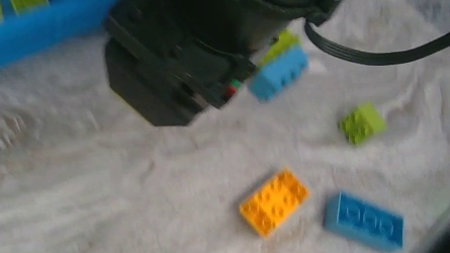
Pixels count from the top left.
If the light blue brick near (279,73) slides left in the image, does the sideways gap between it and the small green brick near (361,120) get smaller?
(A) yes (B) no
(B)
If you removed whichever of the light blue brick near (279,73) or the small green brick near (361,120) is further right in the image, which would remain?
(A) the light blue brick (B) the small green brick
(A)
